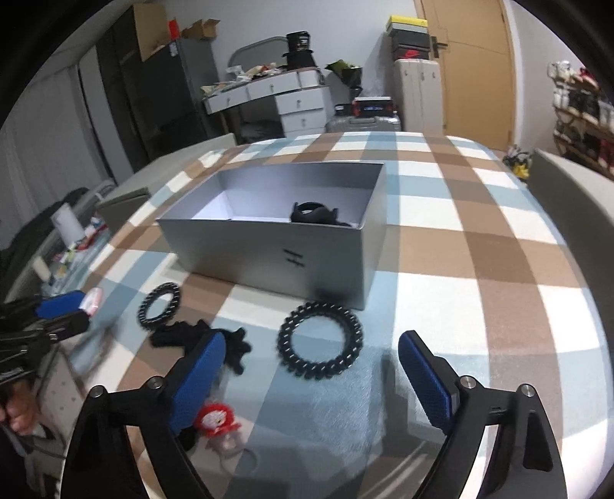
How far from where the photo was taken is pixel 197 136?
162.8 centimetres

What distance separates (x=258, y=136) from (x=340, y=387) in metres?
2.048

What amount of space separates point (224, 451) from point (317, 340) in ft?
0.287

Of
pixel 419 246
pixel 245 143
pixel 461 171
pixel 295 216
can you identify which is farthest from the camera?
pixel 245 143

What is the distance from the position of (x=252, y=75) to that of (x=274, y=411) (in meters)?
2.004

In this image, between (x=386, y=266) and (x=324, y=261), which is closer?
(x=324, y=261)

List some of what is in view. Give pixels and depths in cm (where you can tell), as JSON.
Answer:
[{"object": "red charm", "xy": [216, 420], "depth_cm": 9.4}, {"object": "black coil tie", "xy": [321, 340]}]

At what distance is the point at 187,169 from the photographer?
1.563 feet

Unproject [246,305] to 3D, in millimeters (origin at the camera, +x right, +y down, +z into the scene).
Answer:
(-50, 29, 171)

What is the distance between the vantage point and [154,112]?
58.23 inches

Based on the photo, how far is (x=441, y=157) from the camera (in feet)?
1.085

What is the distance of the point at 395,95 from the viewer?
1403mm

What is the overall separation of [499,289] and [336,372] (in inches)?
5.27

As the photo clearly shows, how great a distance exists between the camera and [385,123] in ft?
3.804

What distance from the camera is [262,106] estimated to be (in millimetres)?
1754

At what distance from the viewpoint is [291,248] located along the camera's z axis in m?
0.139

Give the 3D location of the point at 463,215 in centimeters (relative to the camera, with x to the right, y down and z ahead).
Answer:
(15.6, -5.4, 20.7)

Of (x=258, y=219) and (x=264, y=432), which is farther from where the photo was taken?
(x=258, y=219)
